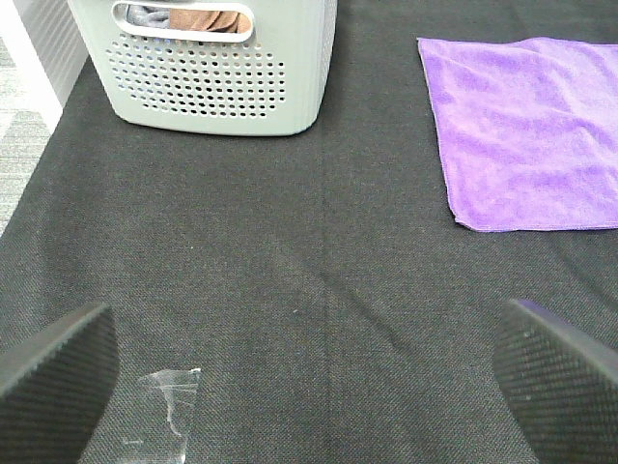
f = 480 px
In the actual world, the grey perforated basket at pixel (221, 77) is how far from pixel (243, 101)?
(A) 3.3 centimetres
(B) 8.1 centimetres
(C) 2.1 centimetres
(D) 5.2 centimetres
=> A
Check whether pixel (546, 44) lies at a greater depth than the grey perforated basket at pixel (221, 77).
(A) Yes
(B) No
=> A
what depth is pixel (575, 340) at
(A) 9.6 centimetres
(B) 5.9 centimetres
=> A
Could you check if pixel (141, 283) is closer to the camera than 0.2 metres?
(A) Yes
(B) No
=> B
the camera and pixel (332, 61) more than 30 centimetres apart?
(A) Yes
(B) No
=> A
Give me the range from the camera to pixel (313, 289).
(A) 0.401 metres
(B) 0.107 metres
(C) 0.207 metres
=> A
